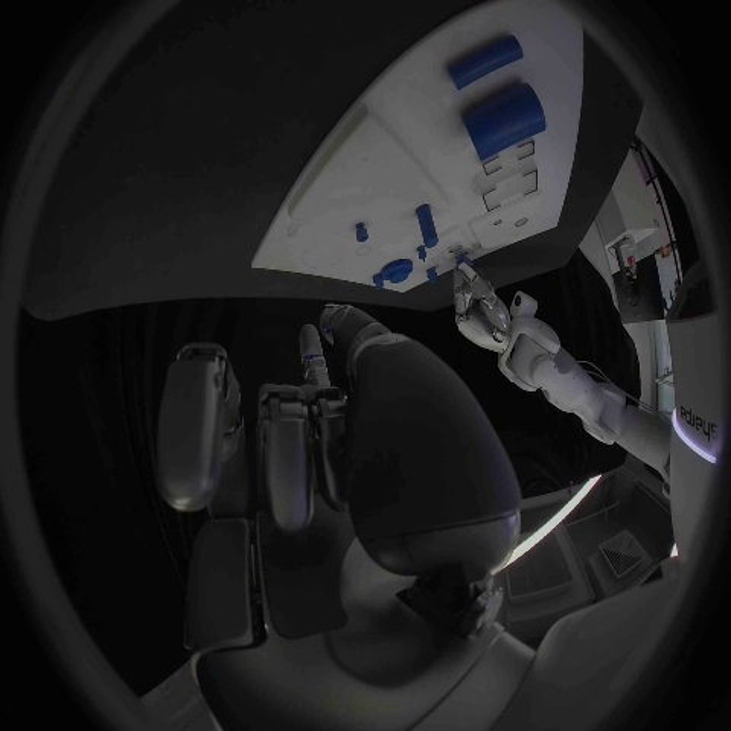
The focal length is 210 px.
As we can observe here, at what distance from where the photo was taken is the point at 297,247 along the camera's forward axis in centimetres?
24.4

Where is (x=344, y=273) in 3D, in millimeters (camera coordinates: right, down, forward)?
(-27, -132, 354)

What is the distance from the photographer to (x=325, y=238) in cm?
24.2

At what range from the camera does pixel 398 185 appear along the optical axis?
166mm

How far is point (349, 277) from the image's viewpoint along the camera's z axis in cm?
37.7

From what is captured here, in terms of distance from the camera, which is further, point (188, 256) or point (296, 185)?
point (188, 256)

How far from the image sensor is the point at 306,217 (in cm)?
17.7

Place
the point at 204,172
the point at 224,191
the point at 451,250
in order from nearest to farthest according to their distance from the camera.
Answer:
the point at 204,172, the point at 224,191, the point at 451,250

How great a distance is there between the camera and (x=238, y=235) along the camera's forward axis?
0.194 metres

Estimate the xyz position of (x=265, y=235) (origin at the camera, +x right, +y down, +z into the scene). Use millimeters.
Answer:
(-111, -122, 209)

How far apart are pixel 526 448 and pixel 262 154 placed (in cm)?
152.4

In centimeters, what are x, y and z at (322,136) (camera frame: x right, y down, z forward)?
(-3.0, -14.6, 12.3)

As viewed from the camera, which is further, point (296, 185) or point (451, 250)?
point (451, 250)

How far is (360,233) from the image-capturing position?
21.1 centimetres

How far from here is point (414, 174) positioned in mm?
156

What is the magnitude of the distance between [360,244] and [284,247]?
10.6cm

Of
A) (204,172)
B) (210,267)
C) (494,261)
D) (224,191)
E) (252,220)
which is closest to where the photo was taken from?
(204,172)

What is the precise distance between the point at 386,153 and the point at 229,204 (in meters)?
0.151

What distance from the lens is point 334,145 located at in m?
0.121

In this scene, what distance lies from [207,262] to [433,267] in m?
0.410

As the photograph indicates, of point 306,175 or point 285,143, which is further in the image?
point 306,175

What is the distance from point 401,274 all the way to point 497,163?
24.3cm
